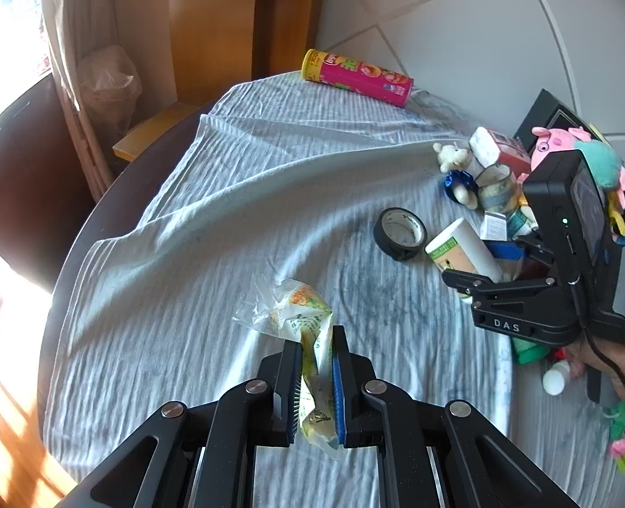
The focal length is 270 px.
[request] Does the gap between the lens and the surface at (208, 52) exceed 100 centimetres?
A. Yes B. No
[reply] B
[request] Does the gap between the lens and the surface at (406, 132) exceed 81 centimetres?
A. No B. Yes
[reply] A
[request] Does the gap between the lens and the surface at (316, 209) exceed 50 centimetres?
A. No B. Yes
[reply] A
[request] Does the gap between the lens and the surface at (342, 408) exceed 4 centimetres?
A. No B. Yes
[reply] B
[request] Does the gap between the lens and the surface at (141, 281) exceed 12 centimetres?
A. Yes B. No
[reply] A
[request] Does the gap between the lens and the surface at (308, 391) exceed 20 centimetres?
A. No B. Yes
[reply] A
